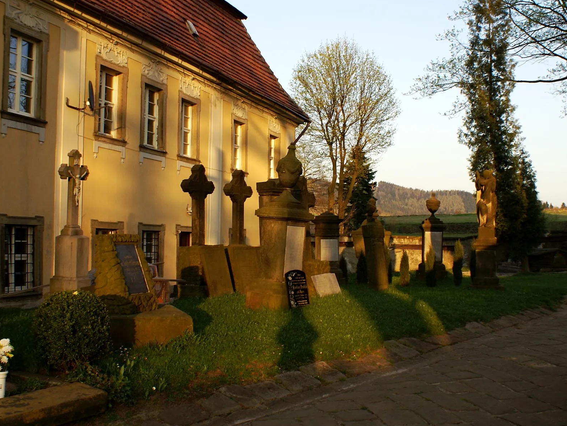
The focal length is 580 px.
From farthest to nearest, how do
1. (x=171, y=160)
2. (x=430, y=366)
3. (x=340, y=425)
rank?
(x=171, y=160), (x=430, y=366), (x=340, y=425)

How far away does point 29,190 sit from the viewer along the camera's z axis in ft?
42.8

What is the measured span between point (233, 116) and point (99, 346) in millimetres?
15599

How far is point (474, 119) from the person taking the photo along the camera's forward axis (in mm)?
29895

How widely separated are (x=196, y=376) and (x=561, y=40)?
16.6 meters

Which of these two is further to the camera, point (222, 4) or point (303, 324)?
point (222, 4)

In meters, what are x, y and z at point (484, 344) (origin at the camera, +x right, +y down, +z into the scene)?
(3.22, 2.10, 9.11)

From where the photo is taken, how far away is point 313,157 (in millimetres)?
38944

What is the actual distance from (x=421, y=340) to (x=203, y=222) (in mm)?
6705

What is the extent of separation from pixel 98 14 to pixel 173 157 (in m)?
4.75

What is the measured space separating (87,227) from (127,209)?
159 centimetres

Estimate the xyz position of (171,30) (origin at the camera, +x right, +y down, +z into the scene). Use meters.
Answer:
(-3.51, -5.74, 18.27)

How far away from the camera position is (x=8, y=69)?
12.5m

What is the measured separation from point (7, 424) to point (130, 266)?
156 inches

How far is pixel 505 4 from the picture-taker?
18.1m

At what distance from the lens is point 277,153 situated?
24281 millimetres

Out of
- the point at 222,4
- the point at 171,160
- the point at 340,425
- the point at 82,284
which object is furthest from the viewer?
the point at 222,4

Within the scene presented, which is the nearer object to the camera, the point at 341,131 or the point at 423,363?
the point at 423,363

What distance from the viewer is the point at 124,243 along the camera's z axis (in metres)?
8.54

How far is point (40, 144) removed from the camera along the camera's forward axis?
43.8 ft

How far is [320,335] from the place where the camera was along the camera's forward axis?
8.14 m

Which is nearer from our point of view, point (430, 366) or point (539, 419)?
point (539, 419)

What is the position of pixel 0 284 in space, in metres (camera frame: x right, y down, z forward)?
(-5.87, 1.48, 12.28)
